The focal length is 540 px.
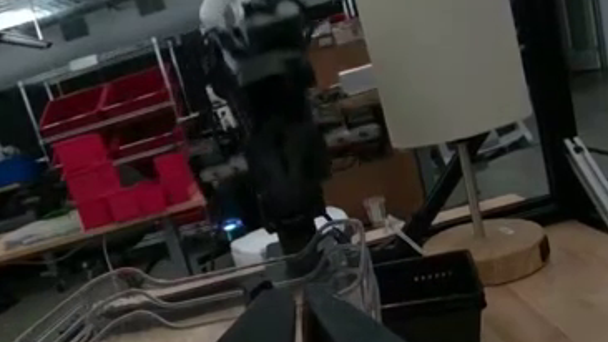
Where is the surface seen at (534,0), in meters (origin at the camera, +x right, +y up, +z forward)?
(0.276, 0.204, 0.695)

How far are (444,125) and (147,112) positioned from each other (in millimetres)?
3050

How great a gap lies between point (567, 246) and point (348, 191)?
1993 mm

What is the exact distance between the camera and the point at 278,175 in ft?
1.573

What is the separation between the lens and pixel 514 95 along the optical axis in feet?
2.000

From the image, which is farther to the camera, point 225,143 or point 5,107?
point 5,107

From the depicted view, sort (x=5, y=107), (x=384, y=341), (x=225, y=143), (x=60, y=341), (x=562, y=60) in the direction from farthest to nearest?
(x=5, y=107) → (x=562, y=60) → (x=225, y=143) → (x=60, y=341) → (x=384, y=341)

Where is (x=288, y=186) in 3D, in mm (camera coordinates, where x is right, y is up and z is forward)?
(-15, -15, 478)

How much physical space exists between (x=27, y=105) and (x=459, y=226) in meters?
4.917

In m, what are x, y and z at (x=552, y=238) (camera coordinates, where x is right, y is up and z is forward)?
(0.319, -0.088, 0.717)

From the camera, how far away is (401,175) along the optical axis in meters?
2.695

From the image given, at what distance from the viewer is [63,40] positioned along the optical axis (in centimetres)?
486.0

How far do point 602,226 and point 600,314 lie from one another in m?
0.240

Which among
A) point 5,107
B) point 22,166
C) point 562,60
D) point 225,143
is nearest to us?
point 225,143

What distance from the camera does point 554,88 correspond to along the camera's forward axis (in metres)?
0.719

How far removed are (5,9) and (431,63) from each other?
5006 millimetres

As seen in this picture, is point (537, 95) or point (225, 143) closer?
point (225, 143)

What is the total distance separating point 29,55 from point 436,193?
500.0 cm

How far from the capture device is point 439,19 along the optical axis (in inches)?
23.41

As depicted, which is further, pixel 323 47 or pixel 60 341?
pixel 323 47

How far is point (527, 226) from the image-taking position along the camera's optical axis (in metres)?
0.690

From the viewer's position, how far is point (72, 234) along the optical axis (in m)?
2.418

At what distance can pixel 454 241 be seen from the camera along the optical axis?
70.2 centimetres
